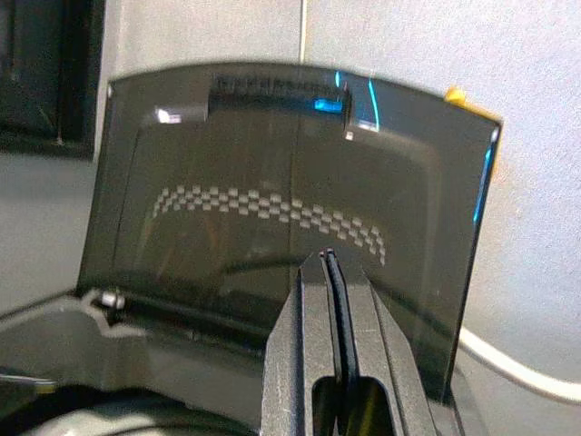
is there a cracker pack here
no
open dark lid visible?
yes
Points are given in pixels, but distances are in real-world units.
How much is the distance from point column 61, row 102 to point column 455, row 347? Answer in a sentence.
Going straight from point column 61, row 102 to point column 455, row 347 covers 26.1 inches.
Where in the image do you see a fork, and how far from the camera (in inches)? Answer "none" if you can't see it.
none
